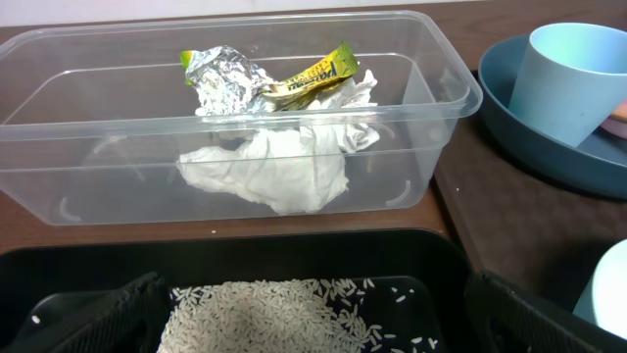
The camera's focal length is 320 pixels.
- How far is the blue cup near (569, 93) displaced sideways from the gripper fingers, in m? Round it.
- 0.17 meters right
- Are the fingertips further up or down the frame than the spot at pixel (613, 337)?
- up
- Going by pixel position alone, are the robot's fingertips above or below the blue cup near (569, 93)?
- below
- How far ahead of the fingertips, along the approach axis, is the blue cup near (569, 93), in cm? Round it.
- about 14 centimeters
